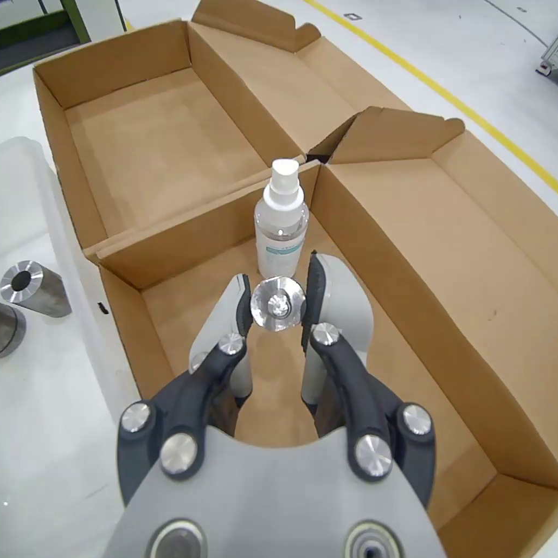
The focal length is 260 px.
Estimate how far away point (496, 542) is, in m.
0.152
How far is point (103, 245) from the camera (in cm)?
20.4
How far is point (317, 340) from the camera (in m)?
0.089
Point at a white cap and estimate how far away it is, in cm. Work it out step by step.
Position in the image: (284, 181)
Endpoints: (283, 159), (283, 212)
Apparent size = 212 - 159 = 53 px
Real size ~ 3.3 cm
Depth = focal length * real size / apparent size = 260 * 3.3 / 53 = 16.2 cm
